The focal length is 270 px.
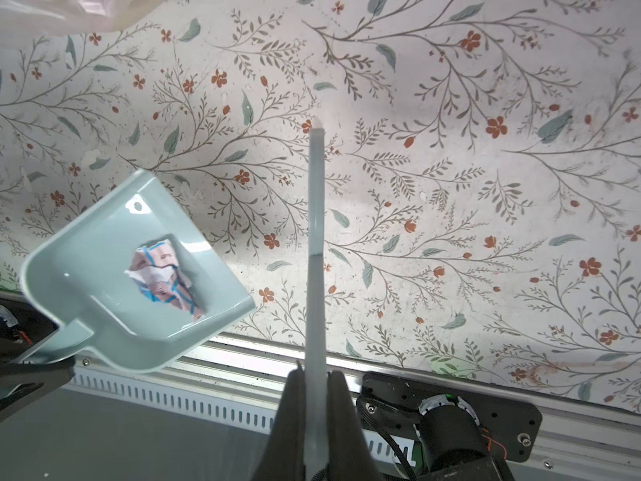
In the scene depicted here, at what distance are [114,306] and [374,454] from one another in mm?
345

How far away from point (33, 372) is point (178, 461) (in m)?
0.307

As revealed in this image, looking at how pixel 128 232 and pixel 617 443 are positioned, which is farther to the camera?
pixel 617 443

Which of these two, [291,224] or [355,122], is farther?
[291,224]

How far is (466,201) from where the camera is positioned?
27.2cm

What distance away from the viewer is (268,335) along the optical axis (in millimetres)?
337

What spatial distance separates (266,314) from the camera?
0.331 meters

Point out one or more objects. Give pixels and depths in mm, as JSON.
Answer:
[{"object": "pale blue-grey dustpan", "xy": [94, 267], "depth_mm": 202}, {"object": "small pale brush", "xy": [316, 249], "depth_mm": 138}]

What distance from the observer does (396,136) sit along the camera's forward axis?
10.49 inches

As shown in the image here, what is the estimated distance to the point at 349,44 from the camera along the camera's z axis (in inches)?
9.97

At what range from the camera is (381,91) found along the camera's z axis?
259mm

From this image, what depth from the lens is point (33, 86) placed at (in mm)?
303

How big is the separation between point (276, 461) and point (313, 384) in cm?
2.5

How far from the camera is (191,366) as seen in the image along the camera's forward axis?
1.194ft

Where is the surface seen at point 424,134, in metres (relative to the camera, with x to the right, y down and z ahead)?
(0.102, -0.098, 0.263)

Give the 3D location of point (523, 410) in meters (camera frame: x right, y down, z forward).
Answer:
(0.230, 0.180, 0.310)

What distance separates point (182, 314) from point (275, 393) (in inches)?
7.49

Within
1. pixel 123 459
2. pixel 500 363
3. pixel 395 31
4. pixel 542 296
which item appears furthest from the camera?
pixel 123 459
